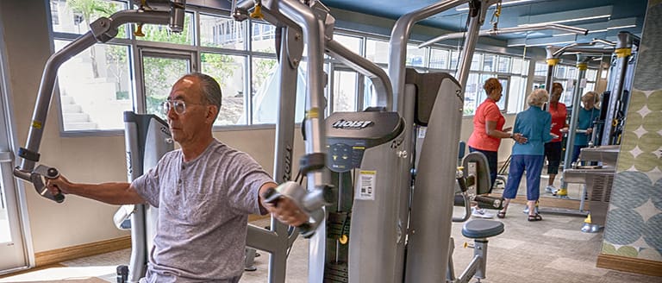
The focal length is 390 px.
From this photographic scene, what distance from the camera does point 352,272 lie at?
5.39ft

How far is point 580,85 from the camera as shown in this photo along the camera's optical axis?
459cm

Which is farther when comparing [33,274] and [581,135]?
[581,135]

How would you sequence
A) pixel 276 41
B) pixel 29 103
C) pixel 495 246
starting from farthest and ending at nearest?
pixel 495 246 > pixel 29 103 > pixel 276 41

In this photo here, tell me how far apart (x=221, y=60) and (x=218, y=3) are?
0.64 m

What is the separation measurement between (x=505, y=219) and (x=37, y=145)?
180 inches

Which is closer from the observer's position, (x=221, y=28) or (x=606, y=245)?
(x=606, y=245)

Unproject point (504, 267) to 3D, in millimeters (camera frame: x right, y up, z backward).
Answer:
(1470, -1062, -3268)

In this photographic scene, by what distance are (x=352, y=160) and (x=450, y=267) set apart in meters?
1.22

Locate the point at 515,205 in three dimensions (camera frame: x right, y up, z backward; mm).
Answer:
(2514, -877, -5273)

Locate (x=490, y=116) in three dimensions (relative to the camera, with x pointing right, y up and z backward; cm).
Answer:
(162, 25, -391)

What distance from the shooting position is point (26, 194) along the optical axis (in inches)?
125

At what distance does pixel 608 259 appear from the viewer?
10.3 feet

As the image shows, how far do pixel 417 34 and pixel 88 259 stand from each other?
16.8 ft

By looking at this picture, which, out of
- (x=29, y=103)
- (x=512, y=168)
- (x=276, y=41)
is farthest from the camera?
(x=512, y=168)

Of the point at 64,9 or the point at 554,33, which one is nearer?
the point at 64,9

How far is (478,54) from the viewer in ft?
19.1

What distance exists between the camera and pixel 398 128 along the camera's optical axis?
4.91 feet

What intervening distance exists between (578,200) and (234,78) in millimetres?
4632

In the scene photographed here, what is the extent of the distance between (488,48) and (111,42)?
4952 mm

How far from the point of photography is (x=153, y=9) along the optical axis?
166 cm

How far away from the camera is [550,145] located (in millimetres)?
4852

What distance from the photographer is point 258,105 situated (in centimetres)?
491
